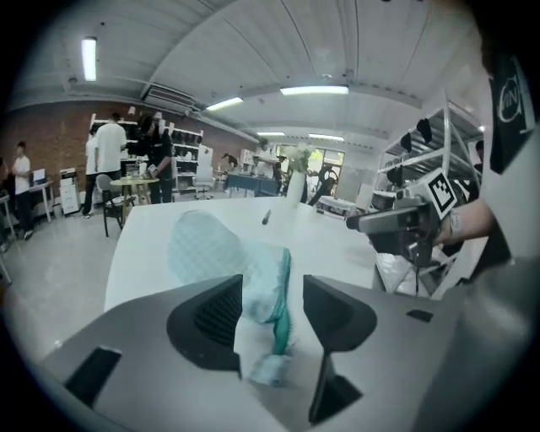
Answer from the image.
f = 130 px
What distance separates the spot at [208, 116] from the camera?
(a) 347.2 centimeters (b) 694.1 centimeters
(a) 347.2 centimeters
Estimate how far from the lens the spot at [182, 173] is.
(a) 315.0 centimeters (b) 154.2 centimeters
(a) 315.0 centimeters
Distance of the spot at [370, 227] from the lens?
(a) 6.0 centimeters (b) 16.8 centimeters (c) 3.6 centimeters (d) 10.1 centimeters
(b) 16.8 centimeters
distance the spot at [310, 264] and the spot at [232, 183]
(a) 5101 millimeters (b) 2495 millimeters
(b) 2495 millimeters
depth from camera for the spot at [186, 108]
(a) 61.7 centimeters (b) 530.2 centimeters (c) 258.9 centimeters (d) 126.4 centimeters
(c) 258.9 centimeters
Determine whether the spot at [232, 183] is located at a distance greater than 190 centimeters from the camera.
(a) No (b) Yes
(b) Yes
